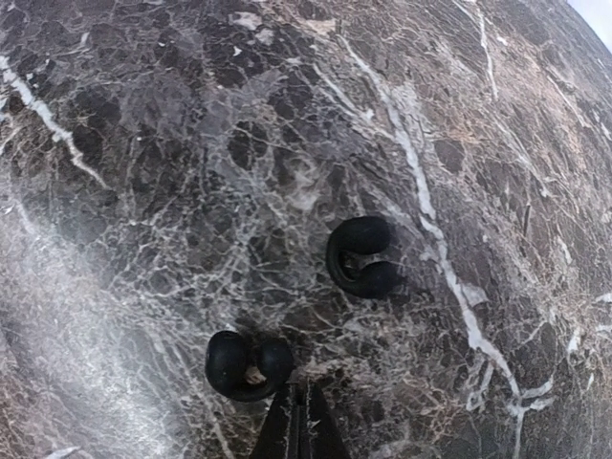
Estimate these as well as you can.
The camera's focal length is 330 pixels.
| estimated 3D distance, the spot at pixel <142, 334> to the spot at pixel <531, 389> | 15.8cm |
| farther from lens, the spot at pixel <198, 73> or the spot at pixel <124, 288> | the spot at pixel <198, 73> |
| the spot at pixel <452, 256> depth (from camera) | 11.6cm |
| measured depth of the spot at pixel <531, 389> | 10.7cm |
| the spot at pixel <159, 137> distance to camera | 11.2cm |
